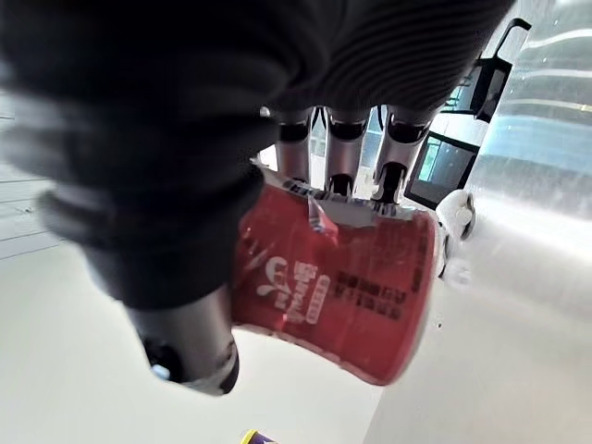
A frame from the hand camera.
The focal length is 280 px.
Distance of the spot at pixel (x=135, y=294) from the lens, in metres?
Approx. 0.063 metres
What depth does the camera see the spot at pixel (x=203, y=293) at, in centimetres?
Approx. 6.8 centimetres
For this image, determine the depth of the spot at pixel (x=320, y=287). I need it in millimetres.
Approx. 93 millimetres
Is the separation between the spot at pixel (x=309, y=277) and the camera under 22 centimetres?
Yep
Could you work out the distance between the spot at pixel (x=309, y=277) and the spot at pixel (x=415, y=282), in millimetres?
Approx. 34 millimetres
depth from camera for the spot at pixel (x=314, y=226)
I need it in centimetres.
Approx. 9.9 centimetres
